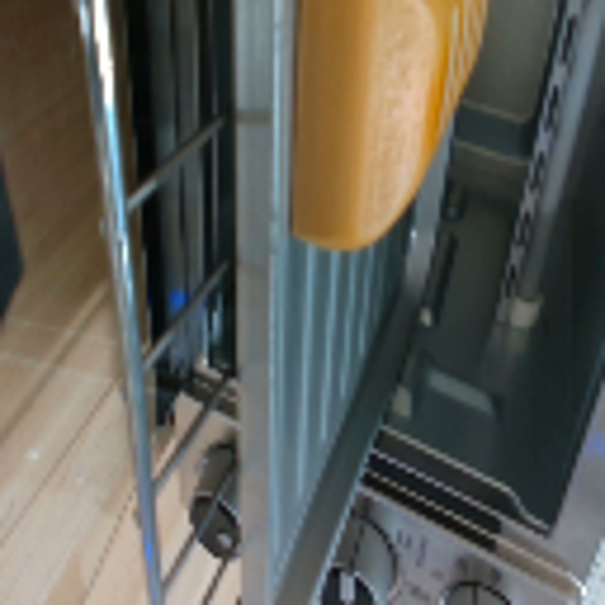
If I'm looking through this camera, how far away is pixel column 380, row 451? about 27.5 cm
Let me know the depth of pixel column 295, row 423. about 18.5 cm
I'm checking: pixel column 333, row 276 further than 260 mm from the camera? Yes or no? no
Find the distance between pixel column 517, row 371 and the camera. about 30.8 cm
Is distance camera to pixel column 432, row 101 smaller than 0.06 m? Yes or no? no
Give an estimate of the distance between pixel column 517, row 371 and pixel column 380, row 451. about 8.7 cm
